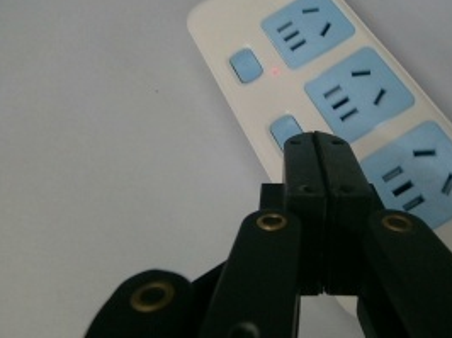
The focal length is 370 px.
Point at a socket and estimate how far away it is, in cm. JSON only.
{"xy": [359, 95], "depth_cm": 15.0}
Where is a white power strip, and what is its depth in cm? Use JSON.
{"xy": [308, 75], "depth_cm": 16.0}
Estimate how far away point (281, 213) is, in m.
0.073
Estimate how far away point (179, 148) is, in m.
0.196
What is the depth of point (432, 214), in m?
0.128
